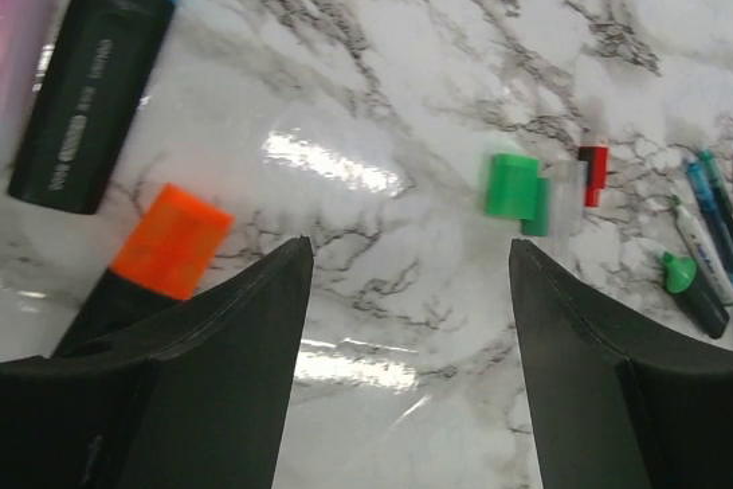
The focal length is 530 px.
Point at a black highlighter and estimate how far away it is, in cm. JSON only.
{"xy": [117, 19], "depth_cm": 15.7}
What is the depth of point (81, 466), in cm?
5.8
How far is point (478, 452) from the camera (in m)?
0.27
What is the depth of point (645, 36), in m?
0.32
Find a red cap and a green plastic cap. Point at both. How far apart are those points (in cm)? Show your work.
Red cap: pixel (168, 251), depth ≈ 16.9 cm
Green plastic cap: pixel (681, 269), depth ≈ 33.2 cm
Difference across the image ≈ 24.5 cm
Depth difference = 33.2 - 16.9 = 16.3 cm
Total distance = √(difference across the image² + depth difference²) = √(24.5² + 16.3²) = 29.4 cm
